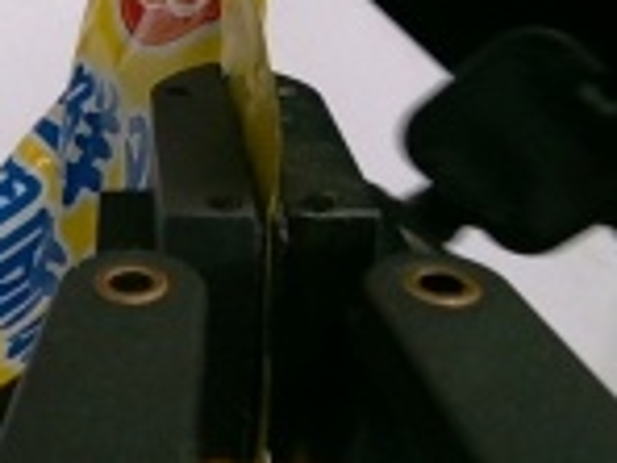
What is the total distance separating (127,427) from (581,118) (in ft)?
0.927

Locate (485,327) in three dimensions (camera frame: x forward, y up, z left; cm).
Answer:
(7.4, -0.7, -1.3)

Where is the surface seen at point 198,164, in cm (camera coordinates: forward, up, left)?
(9.1, 0.7, 1.1)

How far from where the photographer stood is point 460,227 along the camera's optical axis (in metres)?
0.356

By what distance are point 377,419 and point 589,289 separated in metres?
0.507

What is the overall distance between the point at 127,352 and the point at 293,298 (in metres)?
0.022

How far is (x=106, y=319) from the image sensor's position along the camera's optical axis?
69 millimetres

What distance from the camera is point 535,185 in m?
0.338

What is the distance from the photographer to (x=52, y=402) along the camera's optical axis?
6.1 centimetres

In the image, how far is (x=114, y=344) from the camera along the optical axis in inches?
2.63

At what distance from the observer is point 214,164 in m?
0.091

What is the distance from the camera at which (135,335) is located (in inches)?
2.68

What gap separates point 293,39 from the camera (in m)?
0.512

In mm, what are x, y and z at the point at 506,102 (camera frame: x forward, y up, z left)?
(324, 45, -66)

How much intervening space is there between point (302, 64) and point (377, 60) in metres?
0.069

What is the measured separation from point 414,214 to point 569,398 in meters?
0.285

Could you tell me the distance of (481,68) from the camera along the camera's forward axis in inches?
12.57
